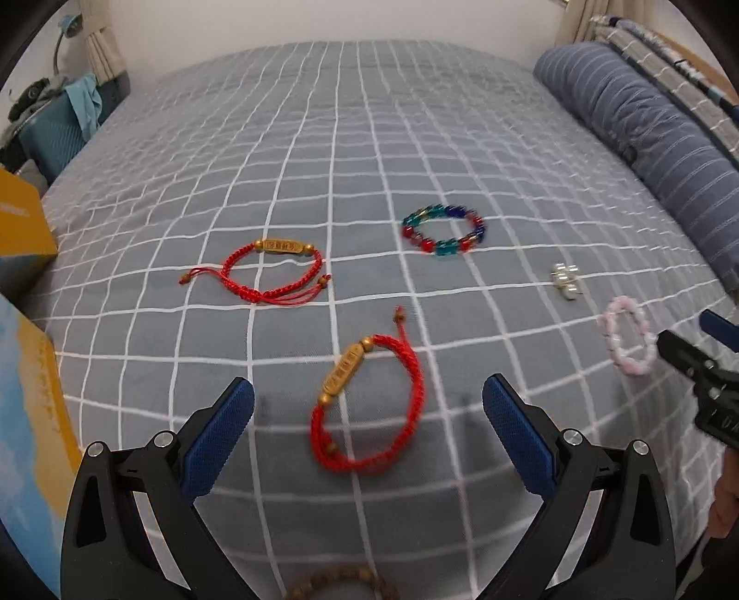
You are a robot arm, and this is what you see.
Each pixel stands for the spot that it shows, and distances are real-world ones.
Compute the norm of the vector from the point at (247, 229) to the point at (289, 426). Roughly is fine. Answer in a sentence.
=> Going straight from the point at (247, 229) to the point at (289, 426) covers 15 cm.
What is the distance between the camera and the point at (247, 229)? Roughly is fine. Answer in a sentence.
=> By my estimate, the point at (247, 229) is 20 cm from the camera.
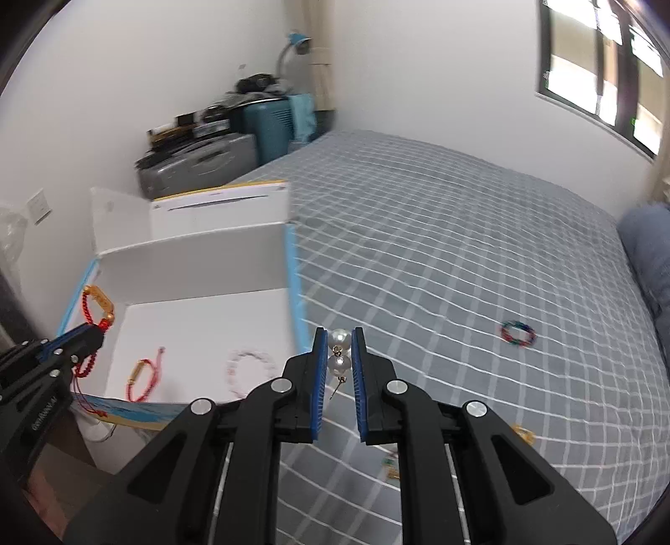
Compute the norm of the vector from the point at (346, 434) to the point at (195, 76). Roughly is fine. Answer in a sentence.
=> Going straight from the point at (346, 434) to the point at (195, 76) covers 126 cm.
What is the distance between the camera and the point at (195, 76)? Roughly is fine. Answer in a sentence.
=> By my estimate, the point at (195, 76) is 71 cm from the camera.
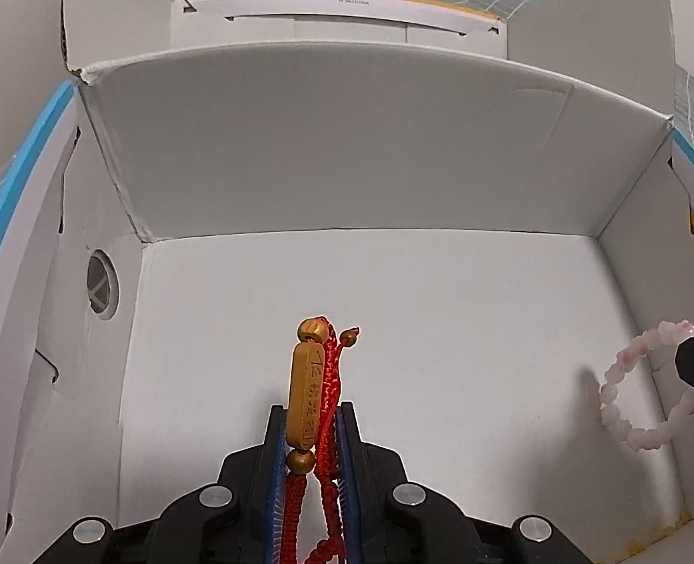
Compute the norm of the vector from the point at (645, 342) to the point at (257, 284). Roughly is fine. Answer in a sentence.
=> Going straight from the point at (645, 342) to the point at (257, 284) covers 21 cm.
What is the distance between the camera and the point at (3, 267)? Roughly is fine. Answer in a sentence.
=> By my estimate, the point at (3, 267) is 9 cm from the camera.
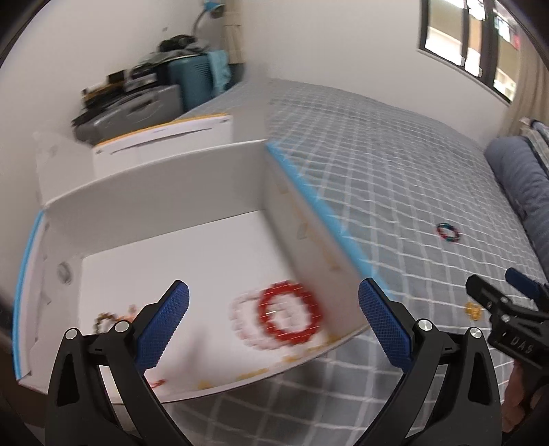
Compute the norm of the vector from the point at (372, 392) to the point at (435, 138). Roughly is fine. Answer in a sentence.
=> Going straight from the point at (372, 392) to the point at (435, 138) covers 101 cm.
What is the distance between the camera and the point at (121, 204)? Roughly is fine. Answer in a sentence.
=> By my estimate, the point at (121, 204) is 22 cm from the camera.
